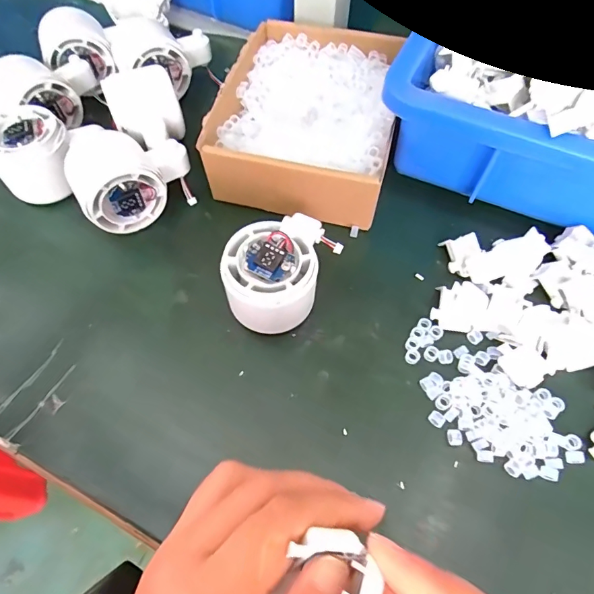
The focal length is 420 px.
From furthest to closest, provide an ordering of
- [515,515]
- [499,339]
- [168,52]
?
[168,52] → [499,339] → [515,515]

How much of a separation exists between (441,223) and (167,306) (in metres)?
0.215

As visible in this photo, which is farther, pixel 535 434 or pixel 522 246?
pixel 522 246

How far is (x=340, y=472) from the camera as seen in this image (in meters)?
0.243

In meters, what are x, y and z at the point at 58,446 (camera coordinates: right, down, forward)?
(-0.140, 0.088, 0.247)

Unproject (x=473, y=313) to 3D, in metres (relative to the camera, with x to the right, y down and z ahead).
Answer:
(0.118, 0.011, 0.282)

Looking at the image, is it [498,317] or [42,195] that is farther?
[42,195]

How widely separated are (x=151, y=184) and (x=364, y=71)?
0.666 feet

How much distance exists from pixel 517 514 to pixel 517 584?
33 millimetres

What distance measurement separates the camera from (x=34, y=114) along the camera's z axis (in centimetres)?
31.7

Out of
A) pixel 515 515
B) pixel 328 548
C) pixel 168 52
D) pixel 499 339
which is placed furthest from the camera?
pixel 168 52

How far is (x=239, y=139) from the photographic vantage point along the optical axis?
32.4 cm

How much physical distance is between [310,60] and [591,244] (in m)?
0.268

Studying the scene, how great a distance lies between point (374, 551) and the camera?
0.153m

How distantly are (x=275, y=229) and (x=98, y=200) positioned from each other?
0.408 ft

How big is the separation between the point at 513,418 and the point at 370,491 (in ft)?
0.312

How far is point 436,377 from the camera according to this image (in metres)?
0.265

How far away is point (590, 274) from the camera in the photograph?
0.955 ft

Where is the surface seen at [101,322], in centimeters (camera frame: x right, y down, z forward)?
(-13.3, 1.7, 28.7)

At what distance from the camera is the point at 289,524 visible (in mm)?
157

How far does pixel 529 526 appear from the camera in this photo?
0.752 ft

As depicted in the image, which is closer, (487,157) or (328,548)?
(328,548)

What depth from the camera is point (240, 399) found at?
0.867 ft
